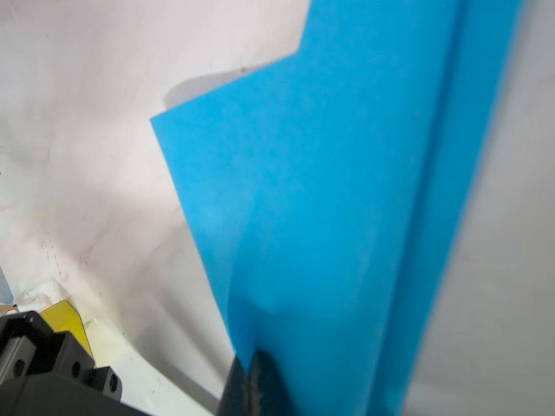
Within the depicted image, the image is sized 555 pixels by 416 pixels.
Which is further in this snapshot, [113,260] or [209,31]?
[113,260]

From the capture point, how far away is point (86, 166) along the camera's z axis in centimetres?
12.8

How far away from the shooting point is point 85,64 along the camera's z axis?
9.9 cm

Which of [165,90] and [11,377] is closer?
[165,90]

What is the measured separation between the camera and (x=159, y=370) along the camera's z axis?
0.526 ft

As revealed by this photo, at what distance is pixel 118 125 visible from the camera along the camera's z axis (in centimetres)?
10.0

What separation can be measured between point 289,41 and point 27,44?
13.5 centimetres

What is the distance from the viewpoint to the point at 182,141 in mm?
82

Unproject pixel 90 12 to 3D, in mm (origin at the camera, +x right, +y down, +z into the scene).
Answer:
(-56, -55, 87)

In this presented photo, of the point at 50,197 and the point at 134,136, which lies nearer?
the point at 134,136

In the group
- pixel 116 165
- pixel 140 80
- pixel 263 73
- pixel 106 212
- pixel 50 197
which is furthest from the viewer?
pixel 50 197

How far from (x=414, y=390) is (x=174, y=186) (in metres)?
0.076

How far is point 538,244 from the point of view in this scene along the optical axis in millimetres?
46

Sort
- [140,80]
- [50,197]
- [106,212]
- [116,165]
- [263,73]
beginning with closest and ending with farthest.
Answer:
[263,73] → [140,80] → [116,165] → [106,212] → [50,197]

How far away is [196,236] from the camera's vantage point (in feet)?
0.311

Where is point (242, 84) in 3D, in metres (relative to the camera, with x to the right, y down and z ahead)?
(-0.008, -0.024, 0.064)

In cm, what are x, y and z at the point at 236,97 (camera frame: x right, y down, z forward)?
(-0.9, -2.2, 6.6)

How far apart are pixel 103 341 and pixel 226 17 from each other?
0.221 meters

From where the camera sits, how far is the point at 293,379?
0.085m

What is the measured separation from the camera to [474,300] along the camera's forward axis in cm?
5.4

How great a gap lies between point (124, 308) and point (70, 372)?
3.4 centimetres

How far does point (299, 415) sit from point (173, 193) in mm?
67

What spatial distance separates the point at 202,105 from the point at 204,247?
0.132ft
